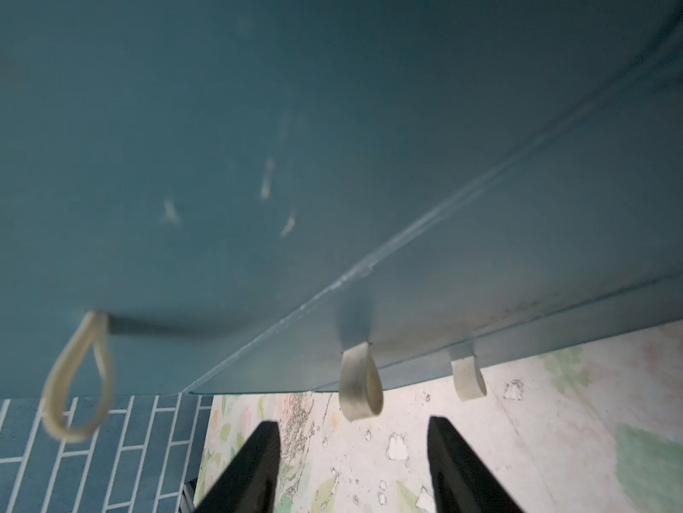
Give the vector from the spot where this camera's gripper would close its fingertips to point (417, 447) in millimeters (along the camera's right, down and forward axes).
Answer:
(53, 74, 107)

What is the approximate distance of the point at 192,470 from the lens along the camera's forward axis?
1.974ft

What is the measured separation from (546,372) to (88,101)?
198mm

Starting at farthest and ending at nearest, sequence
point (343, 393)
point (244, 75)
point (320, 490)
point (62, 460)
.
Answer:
point (62, 460) > point (320, 490) > point (343, 393) > point (244, 75)

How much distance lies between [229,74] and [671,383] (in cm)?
18.6

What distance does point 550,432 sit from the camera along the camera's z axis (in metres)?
0.145

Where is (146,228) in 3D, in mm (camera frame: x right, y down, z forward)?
(-26, -3, 39)

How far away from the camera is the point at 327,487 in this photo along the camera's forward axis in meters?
0.263

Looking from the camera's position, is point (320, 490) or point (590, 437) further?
point (320, 490)

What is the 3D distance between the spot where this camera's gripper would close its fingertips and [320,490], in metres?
0.235

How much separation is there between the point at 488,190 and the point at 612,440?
15.9 cm

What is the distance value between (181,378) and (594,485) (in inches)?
7.40

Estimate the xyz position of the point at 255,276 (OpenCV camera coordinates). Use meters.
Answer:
(-0.015, 0.003, 0.051)

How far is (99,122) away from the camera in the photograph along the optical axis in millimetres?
30

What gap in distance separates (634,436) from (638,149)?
149mm

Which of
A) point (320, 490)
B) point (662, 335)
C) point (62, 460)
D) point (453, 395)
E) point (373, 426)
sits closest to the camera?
point (662, 335)

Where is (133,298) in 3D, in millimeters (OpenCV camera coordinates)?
(-38, 7, 53)

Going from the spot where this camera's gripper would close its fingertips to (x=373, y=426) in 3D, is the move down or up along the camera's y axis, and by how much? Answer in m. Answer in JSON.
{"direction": "down", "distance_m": 0.079}

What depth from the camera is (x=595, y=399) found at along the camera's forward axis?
135 millimetres

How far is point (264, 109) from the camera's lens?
0.031 meters

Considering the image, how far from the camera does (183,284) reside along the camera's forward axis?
0.167 ft

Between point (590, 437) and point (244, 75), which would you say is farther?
point (590, 437)

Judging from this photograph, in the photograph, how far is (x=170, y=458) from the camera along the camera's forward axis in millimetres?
581

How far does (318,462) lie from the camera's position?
28.0 centimetres

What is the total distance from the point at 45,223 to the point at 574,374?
198mm

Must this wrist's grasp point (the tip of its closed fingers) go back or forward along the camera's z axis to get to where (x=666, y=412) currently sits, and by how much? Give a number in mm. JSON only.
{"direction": "forward", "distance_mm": 23}

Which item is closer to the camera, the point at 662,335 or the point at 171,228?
the point at 171,228
